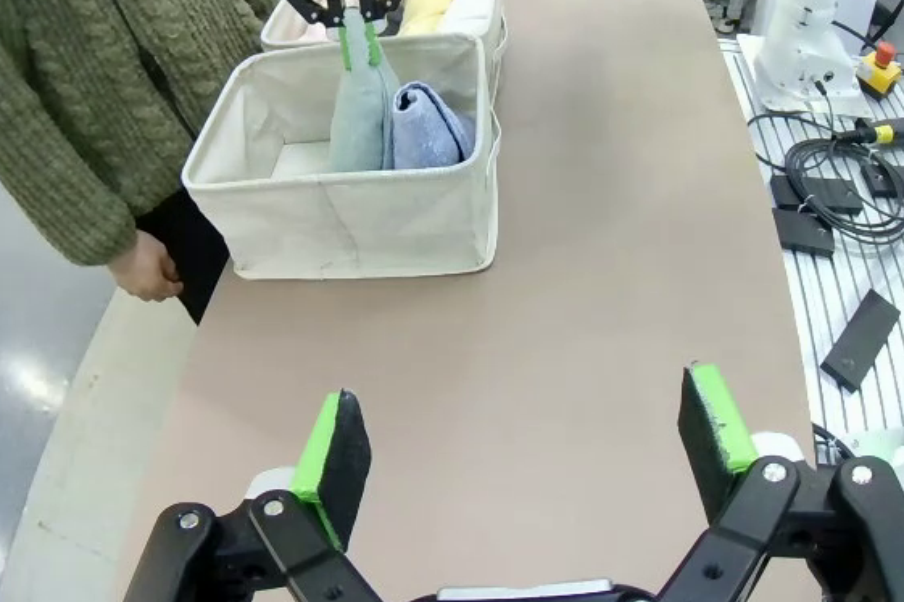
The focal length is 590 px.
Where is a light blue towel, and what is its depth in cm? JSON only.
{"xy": [432, 136], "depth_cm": 48.8}
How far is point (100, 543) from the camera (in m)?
1.194
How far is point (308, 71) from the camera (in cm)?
65.8
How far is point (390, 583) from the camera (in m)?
0.394
